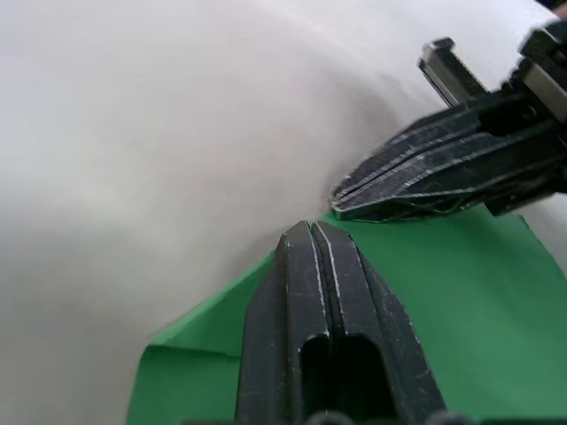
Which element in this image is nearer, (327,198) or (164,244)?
(164,244)

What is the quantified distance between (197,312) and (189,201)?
3.1 centimetres

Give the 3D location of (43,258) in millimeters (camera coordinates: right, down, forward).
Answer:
(-54, 10, 77)

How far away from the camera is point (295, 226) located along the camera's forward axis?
0.090m

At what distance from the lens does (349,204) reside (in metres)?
0.107

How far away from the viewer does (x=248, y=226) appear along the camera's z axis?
0.100 m

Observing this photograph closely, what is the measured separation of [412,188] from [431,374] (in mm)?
61

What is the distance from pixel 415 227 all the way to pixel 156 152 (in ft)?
0.282

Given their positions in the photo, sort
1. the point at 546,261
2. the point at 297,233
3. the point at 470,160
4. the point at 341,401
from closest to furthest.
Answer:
the point at 341,401 → the point at 297,233 → the point at 470,160 → the point at 546,261

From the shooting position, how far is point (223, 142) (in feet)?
0.373

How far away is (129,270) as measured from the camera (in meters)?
0.082

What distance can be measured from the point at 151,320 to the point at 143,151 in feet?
0.161

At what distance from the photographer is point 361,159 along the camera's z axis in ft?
0.416

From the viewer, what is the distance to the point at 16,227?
0.257ft

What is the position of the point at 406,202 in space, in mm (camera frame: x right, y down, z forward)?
(37, -3, 105)

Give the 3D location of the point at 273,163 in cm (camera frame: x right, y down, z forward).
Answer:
(-0.3, -1.6, 11.5)

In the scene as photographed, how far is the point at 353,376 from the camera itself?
61 millimetres

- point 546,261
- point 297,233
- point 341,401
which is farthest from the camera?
point 546,261

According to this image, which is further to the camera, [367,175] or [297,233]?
[367,175]

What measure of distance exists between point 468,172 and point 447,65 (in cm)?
7.1

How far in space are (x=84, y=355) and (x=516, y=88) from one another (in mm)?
152

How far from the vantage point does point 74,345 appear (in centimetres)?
7.0

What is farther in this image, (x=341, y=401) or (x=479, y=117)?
(x=479, y=117)
